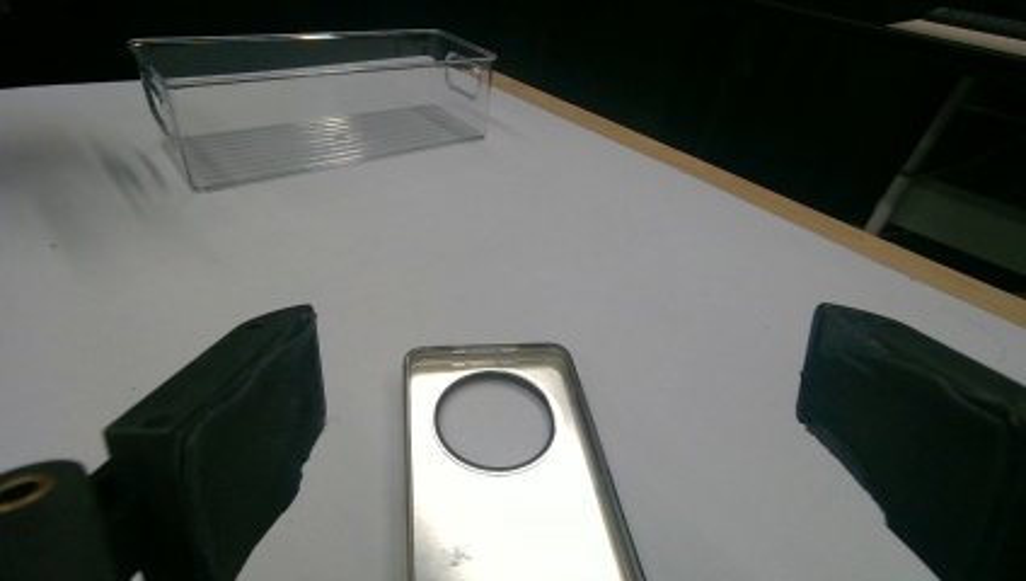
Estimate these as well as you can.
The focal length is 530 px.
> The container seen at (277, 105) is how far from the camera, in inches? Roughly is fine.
14 in.
